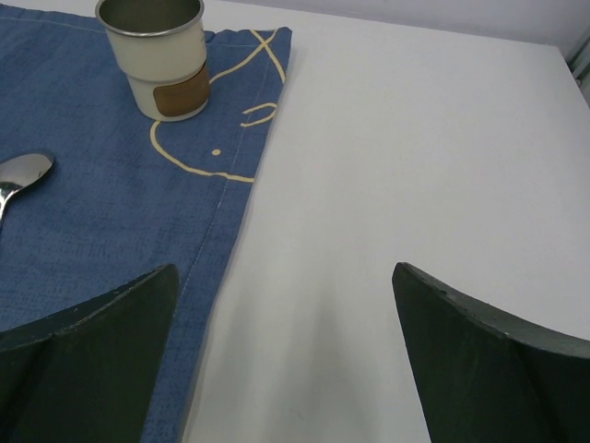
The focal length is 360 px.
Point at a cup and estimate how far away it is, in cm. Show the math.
Location: (157, 36)
Opposite edges: (117, 62), (206, 55)
Span in pixels = sqrt((206 - 117)^2 + (62 - 55)^2) = 89 px
True span: about 6.7 cm
Distance from the camera = focal length * true span / span in pixels = 360 * 6.7 / 89 = 27.1 cm
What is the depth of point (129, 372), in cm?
10.5
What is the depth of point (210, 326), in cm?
21.9
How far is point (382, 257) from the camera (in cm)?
25.5
